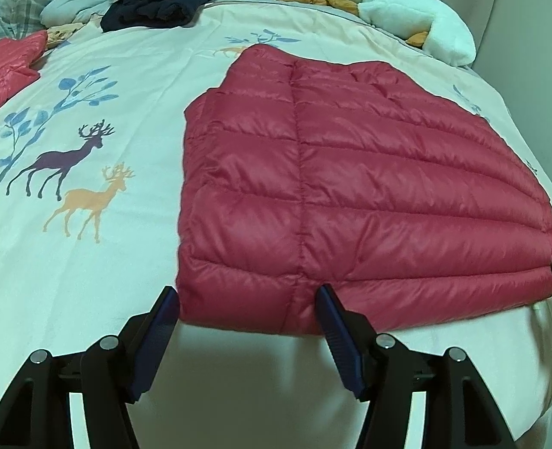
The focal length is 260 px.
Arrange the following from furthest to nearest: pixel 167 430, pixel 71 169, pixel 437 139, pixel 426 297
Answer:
pixel 71 169, pixel 437 139, pixel 426 297, pixel 167 430

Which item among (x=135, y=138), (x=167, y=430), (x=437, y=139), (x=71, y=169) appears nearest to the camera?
(x=167, y=430)

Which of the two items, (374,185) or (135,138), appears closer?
(374,185)

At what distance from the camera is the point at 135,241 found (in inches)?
5.93

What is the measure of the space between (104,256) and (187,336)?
0.244 feet

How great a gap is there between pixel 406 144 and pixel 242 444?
187 mm

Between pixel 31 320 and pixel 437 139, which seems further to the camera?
pixel 437 139

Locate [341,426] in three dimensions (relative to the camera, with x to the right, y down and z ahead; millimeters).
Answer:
(38, 107, 108)

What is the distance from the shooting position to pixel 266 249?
0.374ft

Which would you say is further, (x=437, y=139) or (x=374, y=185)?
(x=437, y=139)

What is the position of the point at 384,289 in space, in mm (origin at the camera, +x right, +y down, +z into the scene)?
(54, 32, 120)

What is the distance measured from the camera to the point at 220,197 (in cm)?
11.9

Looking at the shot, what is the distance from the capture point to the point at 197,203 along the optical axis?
0.119m

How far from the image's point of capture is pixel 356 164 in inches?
5.15

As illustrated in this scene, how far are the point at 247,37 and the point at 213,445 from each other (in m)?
0.631

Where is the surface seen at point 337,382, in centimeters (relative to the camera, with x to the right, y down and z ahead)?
(3.5, 8.5, 12.3)

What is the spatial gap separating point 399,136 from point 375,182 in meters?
0.043

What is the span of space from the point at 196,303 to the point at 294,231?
5.6cm

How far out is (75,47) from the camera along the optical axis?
37.3 centimetres

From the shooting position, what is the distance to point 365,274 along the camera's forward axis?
0.390ft

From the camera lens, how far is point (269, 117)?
0.143m

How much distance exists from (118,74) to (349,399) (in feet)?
1.509

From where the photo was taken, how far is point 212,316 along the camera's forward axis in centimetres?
11.9
